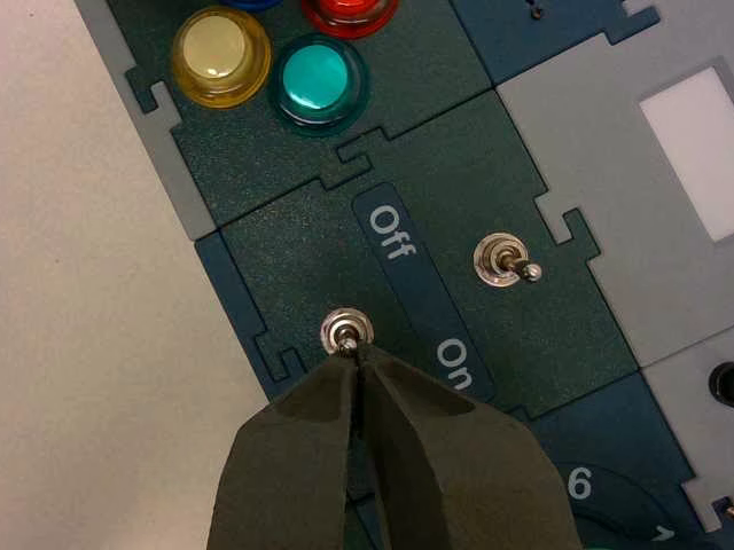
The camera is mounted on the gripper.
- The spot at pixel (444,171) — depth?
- 6.2 in
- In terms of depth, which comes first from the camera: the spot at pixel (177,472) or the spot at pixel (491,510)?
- the spot at pixel (491,510)
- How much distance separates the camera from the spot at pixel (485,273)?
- 6.2 in
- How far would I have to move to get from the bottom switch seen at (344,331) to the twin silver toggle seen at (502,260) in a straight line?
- 2.1 in
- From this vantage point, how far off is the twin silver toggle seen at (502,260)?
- 6.0 in
